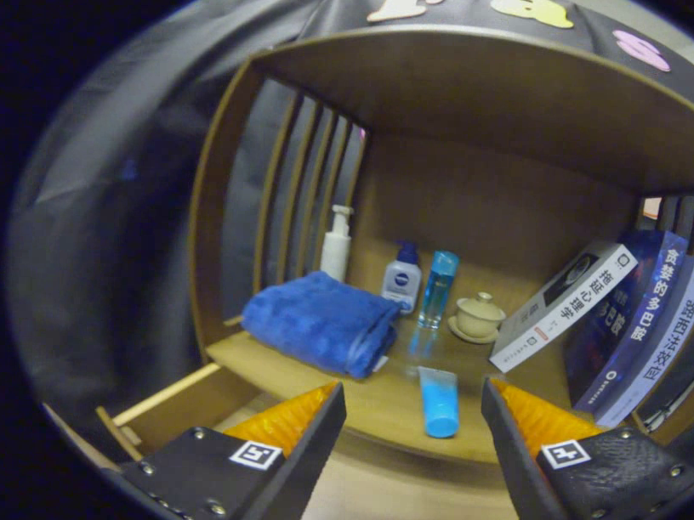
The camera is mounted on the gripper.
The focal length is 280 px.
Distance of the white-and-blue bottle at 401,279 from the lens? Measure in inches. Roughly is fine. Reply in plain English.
From the lens, the white-and-blue bottle at 401,279 is about 17 in away.

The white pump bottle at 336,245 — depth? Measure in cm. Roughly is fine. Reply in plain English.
The white pump bottle at 336,245 sits 46 cm from the camera.

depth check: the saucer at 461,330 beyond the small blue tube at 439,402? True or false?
true

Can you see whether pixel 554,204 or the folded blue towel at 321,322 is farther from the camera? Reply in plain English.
Comparing pixel 554,204 with the folded blue towel at 321,322, the object at greater depth is pixel 554,204.

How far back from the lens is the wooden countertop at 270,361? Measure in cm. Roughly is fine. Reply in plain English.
The wooden countertop at 270,361 is at a depth of 29 cm.

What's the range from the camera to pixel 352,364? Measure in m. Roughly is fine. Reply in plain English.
The camera is separated from pixel 352,364 by 0.25 m.

